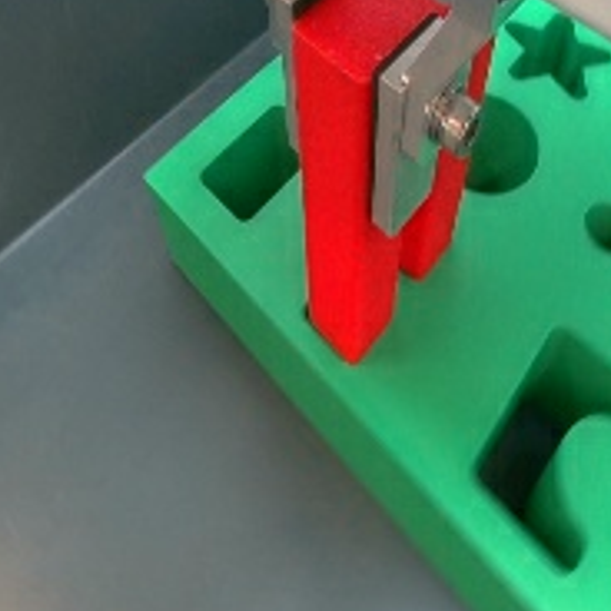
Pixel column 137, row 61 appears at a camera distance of 309mm.
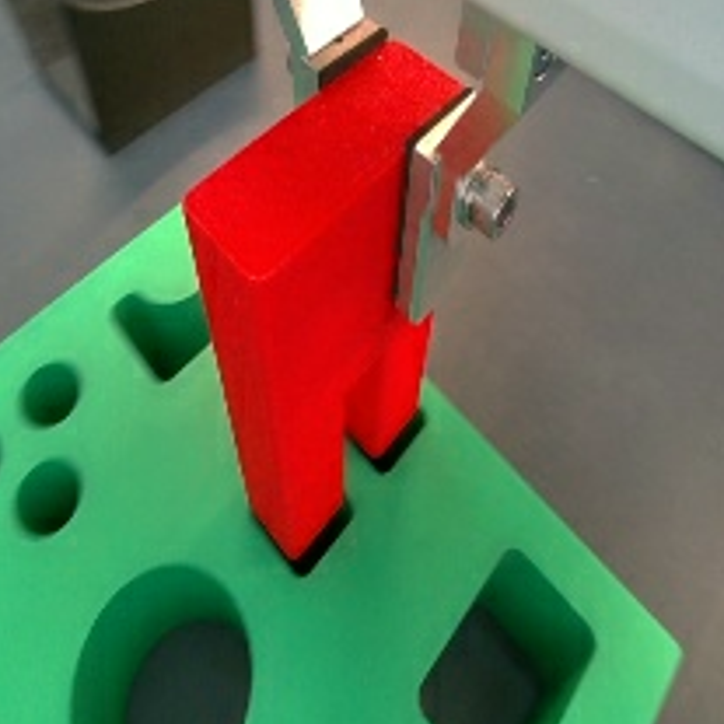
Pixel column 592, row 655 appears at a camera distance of 171mm.
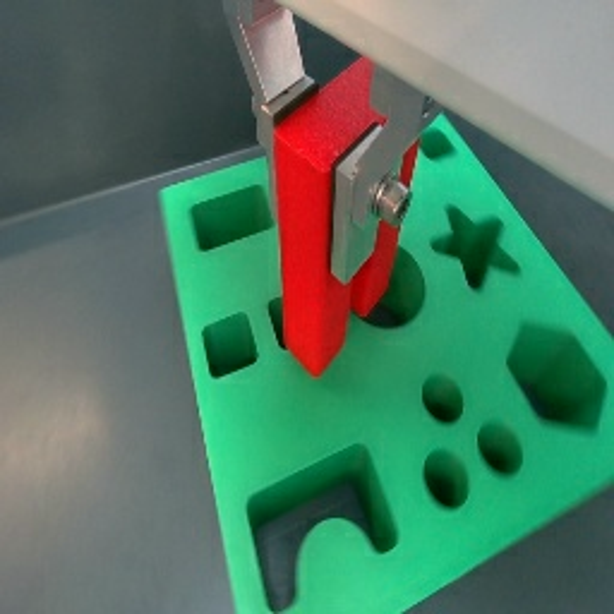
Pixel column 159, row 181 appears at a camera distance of 336mm.
